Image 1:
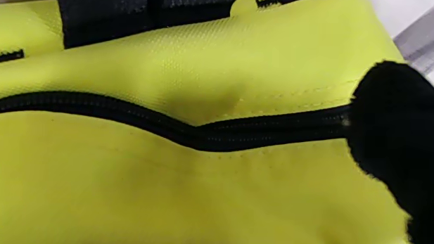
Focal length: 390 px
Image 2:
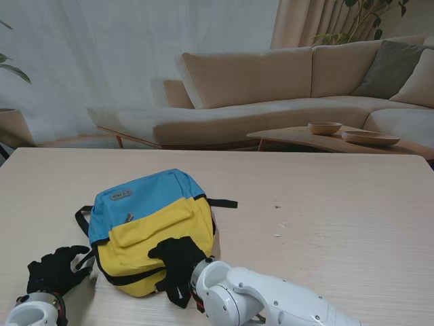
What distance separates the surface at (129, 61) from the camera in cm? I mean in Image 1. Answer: about 10.3 cm
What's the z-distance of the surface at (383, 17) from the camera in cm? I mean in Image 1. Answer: about 22.7 cm
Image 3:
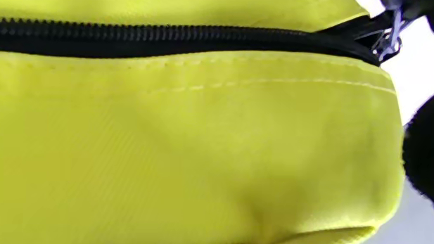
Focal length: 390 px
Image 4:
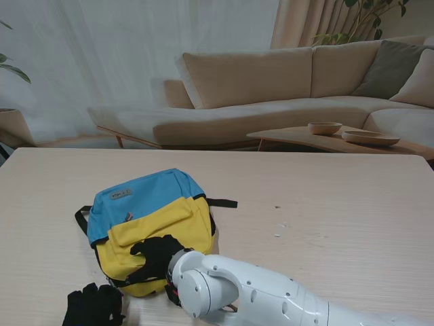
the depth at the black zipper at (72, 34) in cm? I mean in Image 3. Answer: about 6.6 cm
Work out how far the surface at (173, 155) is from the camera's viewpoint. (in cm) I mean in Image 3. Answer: about 7.3 cm
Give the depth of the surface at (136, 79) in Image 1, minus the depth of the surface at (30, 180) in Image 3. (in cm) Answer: 4.4 cm
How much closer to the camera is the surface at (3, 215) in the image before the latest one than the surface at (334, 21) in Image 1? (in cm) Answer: 7.2 cm
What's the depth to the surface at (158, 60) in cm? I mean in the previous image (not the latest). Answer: about 7.1 cm
